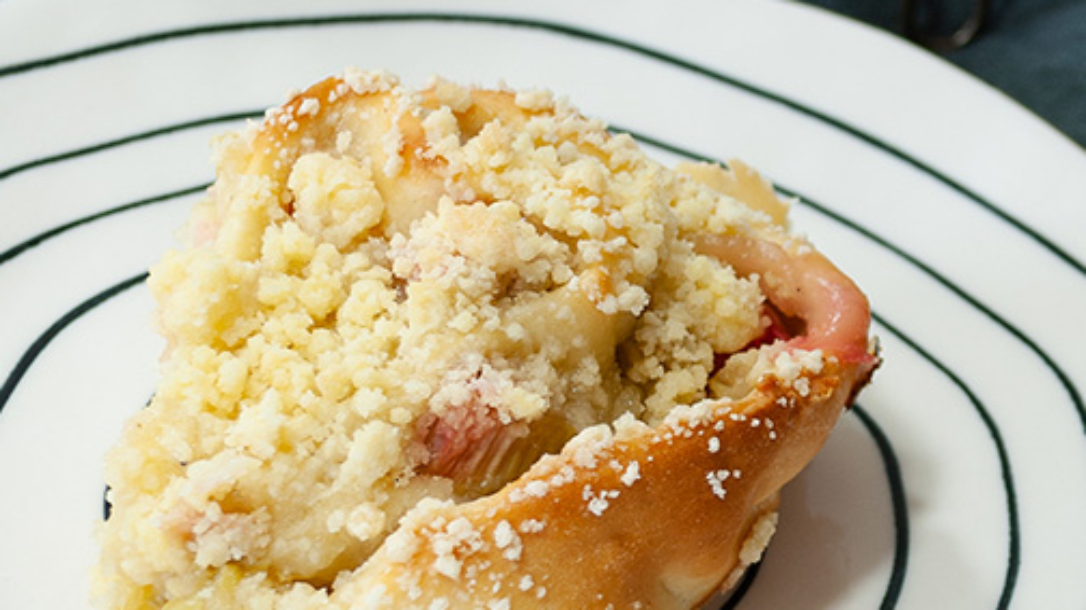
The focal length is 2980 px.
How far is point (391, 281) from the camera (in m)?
0.388
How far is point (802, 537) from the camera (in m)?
0.415
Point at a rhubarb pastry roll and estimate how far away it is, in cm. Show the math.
Pixel: (468, 421)
Edge pixels: (102, 595), (813, 251)
Size in pixels = √((813 − 102)² + (595 − 251)²) = 790 px
True size ≈ 10.0 cm
Distance from the camera = focal length × true size ÷ size in pixels = 2980 × 10.0 ÷ 790 = 37.7 cm
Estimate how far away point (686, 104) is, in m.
0.462
